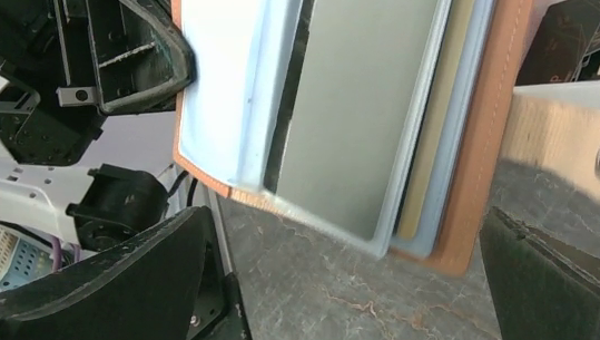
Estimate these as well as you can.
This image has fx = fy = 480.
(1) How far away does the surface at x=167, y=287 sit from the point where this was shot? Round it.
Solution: Roughly 0.12 m.
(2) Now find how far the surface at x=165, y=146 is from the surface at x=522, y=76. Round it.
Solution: Roughly 0.60 m.
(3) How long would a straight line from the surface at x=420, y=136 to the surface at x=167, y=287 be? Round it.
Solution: Roughly 0.08 m.
